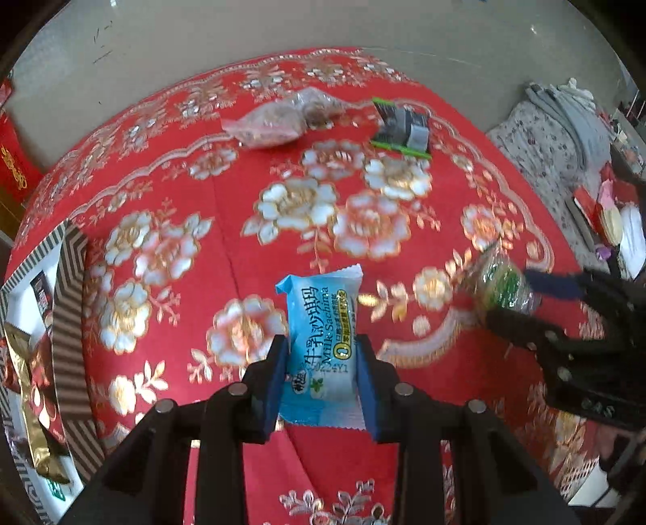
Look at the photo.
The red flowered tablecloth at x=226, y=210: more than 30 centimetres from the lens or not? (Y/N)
N
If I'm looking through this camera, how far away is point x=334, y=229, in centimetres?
I'd say 17.3 centimetres.
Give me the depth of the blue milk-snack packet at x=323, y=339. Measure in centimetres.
About 10.7 centimetres.
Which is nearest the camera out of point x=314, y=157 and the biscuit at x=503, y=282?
Closer: the biscuit at x=503, y=282
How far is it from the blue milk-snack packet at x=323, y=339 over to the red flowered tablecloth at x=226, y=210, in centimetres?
Just about 13.2 centimetres.
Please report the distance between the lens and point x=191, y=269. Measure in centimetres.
Its depth is about 16.1 centimetres.
